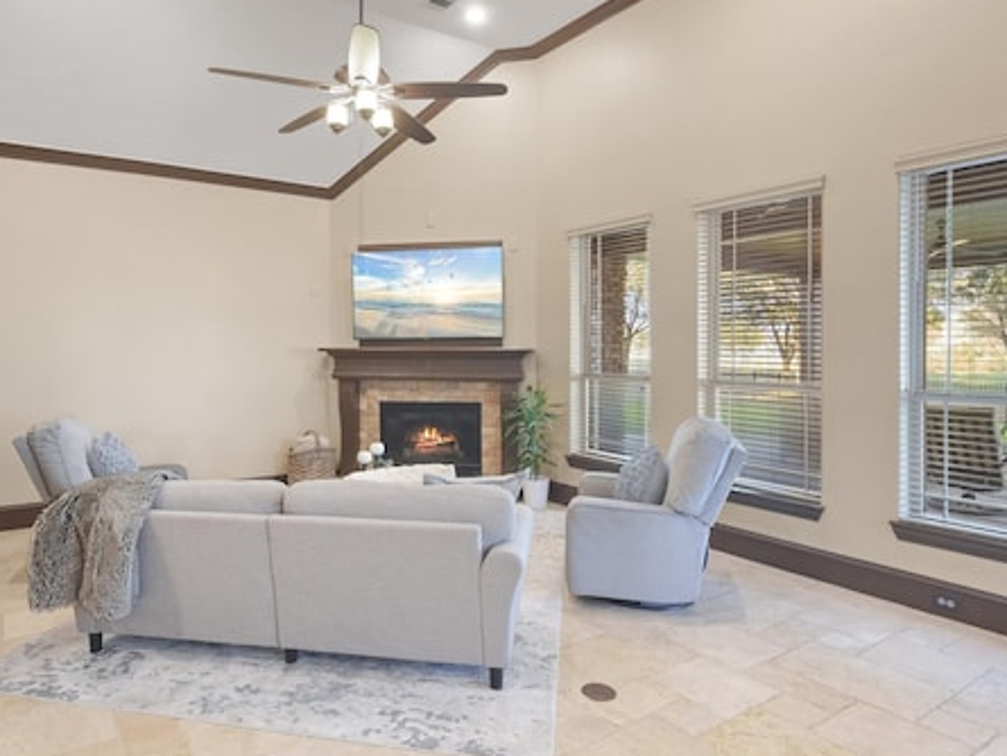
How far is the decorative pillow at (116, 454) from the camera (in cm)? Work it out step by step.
Opposite edges: (87, 462), (138, 463)
Actual size ≈ 29.9 cm
Size in pixels = sqrt((138 - 87)^2 + (463 - 462)^2) = 51 px
Focal length ≈ 670 px
Distance from the camera = focal length * actual size / size in pixels = 670 * 29.9 / 51 = 392.8 cm
